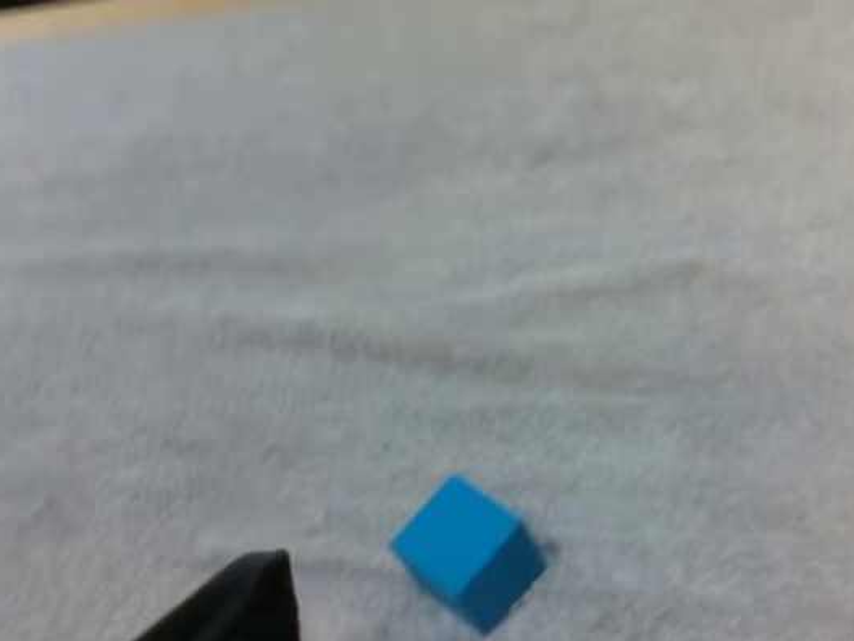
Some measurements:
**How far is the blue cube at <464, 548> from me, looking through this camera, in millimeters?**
About 361 millimeters.

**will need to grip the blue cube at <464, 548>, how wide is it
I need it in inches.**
Somewhere near 2.0 inches.

